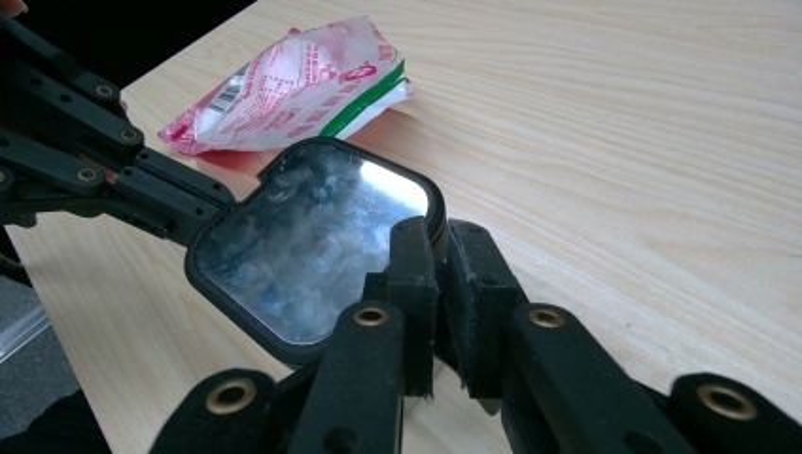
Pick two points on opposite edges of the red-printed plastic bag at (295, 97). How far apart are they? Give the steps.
True size ≈ 13.7 cm
Opposite edges: (216, 148), (385, 41)
Size in the image = √((385 - 216)² + (148 - 41)²) = 200 px
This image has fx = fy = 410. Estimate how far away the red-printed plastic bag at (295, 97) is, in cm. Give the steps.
Depth = focal length · true size / size in the image = 410 · 13.7 / 200 = 28.1 cm
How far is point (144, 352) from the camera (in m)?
0.229
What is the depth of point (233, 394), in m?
0.059
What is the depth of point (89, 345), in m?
0.241
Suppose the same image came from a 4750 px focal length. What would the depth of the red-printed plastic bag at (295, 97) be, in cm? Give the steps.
Depth = focal length · true size / size in the image = 4750 · 13.7 / 200 = 325.4 cm
